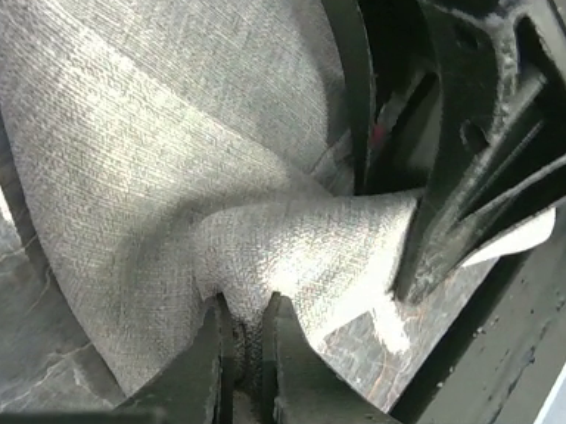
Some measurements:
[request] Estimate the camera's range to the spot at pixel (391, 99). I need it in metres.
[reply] 0.186 metres
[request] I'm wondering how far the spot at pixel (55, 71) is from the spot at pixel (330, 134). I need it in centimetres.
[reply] 10.9 centimetres
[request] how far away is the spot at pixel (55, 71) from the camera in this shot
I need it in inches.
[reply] 4.9 inches
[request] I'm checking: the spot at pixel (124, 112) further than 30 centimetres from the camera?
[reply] no
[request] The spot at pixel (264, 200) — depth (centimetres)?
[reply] 18.1 centimetres
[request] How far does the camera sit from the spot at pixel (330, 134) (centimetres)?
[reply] 21.1 centimetres
